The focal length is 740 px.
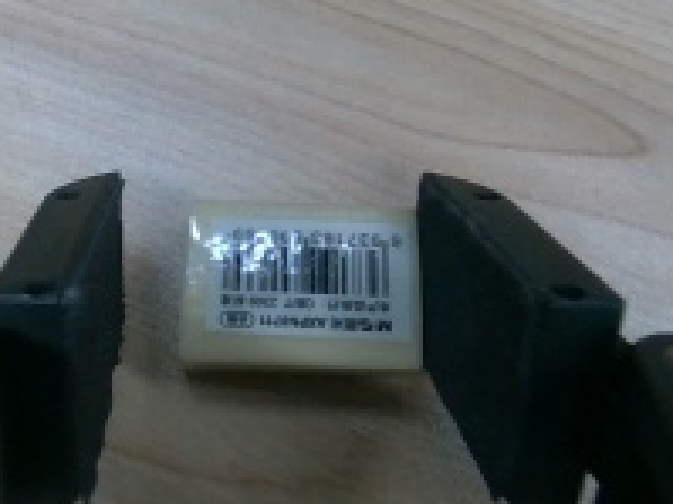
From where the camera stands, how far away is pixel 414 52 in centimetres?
12.6

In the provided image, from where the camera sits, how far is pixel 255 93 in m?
0.121

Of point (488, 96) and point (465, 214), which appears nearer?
point (465, 214)

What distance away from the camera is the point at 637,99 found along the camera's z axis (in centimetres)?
12.9

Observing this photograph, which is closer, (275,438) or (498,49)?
(275,438)

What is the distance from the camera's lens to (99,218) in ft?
0.261

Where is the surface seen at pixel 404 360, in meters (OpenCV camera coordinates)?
(0.008, 0.014, 0.101)

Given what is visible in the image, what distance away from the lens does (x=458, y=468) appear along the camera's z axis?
0.110 meters

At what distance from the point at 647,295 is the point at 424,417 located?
0.039m

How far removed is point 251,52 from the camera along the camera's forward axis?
12.3 cm

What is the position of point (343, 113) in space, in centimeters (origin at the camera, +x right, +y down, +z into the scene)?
(0.1, -2.3, 12.2)

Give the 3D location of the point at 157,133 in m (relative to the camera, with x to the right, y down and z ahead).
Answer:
(-0.029, -0.019, 0.116)

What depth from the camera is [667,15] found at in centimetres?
13.4

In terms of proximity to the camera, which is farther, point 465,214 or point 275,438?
point 275,438

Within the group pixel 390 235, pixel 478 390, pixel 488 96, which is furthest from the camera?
pixel 488 96

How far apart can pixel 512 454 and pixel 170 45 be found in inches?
3.26

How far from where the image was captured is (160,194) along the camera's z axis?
0.373 feet

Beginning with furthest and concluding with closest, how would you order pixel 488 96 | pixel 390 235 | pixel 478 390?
pixel 488 96, pixel 390 235, pixel 478 390

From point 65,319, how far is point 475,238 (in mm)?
42

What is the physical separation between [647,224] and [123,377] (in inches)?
3.27

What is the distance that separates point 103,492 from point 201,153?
0.053 metres

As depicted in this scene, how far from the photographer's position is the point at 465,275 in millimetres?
82
